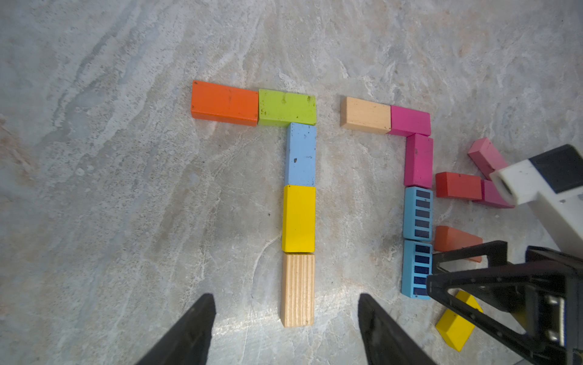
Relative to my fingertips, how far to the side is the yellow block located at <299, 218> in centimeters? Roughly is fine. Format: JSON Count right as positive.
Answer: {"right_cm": 1}
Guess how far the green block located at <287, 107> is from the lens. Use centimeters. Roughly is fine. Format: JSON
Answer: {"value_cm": 21}
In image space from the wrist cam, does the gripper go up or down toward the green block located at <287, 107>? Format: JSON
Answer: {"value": "up"}
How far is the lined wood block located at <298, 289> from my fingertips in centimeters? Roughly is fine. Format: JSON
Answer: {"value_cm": 10}
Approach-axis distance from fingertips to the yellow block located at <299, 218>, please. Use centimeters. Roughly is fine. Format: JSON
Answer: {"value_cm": 10}
